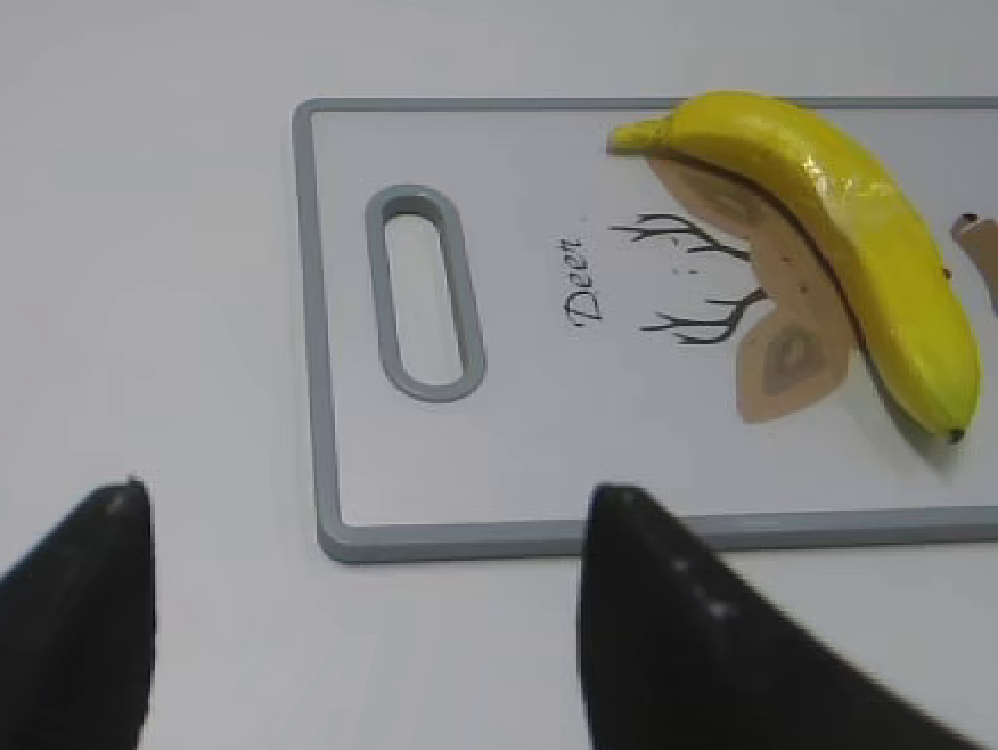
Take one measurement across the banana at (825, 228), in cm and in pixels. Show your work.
Actual size ≈ 16.0 cm
Opposite edges: (684, 102), (979, 364)
Size in the image = √((979 − 684)² + (364 − 102)²) = 395 px
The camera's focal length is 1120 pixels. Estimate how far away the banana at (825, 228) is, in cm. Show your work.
Distance = focal length × actual size / size in the image = 1120 × 16.0 / 395 = 45.4 cm
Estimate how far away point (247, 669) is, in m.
0.35
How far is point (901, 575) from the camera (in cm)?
37.9
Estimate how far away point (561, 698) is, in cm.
34.6
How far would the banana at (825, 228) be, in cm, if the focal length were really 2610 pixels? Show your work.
Distance = focal length × actual size / size in the image = 2610 × 16.0 / 395 = 105.7 cm
